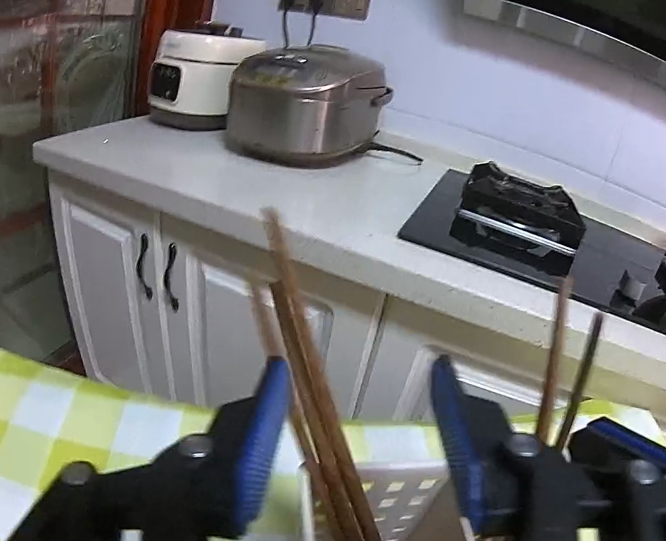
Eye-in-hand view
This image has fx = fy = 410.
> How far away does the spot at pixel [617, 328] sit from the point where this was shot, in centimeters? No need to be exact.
42
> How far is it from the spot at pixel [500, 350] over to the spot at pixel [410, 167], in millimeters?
500
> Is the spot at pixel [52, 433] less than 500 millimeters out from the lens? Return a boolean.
True
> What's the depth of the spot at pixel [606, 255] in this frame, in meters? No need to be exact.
0.63
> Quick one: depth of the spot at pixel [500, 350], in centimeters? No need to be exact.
48
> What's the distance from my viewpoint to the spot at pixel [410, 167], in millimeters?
862
